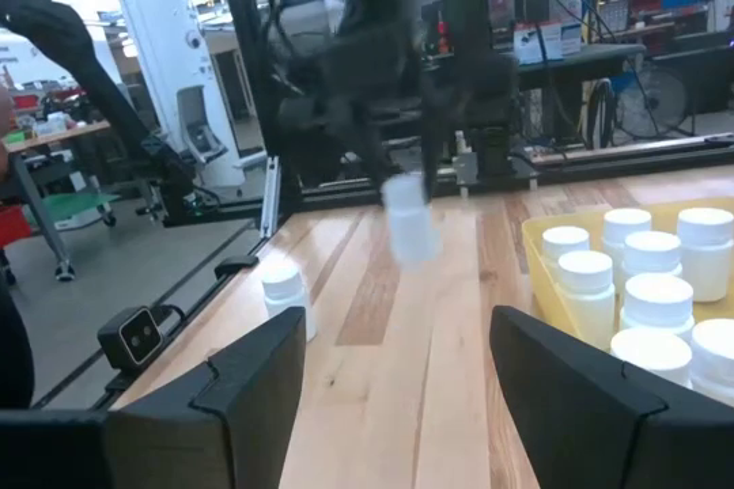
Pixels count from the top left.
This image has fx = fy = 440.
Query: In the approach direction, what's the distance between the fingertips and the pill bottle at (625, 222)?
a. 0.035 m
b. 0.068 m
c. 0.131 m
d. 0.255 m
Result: d.
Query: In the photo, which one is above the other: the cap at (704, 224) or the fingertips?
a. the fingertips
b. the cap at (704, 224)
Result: b.
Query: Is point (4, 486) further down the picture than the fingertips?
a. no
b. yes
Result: b.
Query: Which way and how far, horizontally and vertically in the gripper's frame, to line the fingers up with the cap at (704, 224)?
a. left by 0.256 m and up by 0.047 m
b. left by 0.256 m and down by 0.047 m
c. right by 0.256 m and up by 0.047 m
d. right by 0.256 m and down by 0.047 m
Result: d.
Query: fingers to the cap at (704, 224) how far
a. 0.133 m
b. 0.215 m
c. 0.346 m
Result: c.
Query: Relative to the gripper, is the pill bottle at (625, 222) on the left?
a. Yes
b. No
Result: b.
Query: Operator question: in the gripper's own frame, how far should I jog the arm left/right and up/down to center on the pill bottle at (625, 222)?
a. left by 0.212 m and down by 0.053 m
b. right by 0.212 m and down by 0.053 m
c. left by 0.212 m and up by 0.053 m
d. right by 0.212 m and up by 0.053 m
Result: b.
